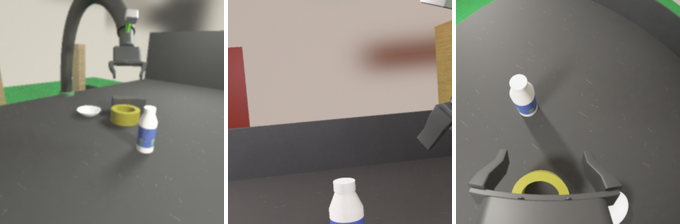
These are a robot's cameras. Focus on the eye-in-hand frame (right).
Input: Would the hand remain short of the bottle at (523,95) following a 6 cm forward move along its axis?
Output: Yes
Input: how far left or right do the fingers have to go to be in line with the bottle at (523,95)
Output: 4.0 cm to the left, approximately.
